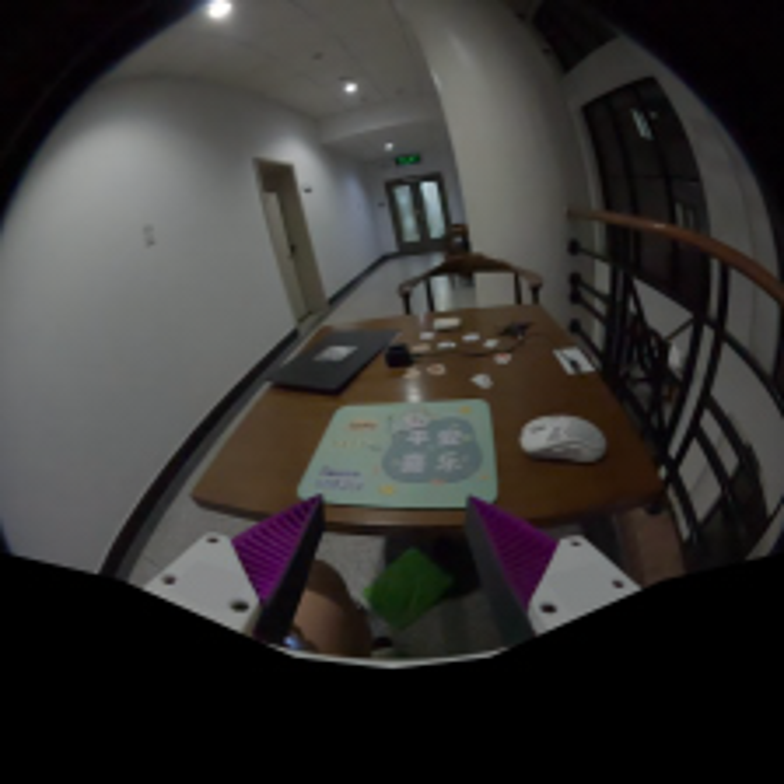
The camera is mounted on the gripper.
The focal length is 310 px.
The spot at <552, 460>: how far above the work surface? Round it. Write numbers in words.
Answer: zero centimetres
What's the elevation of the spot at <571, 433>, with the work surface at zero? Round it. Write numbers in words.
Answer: three centimetres
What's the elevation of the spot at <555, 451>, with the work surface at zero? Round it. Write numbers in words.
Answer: two centimetres
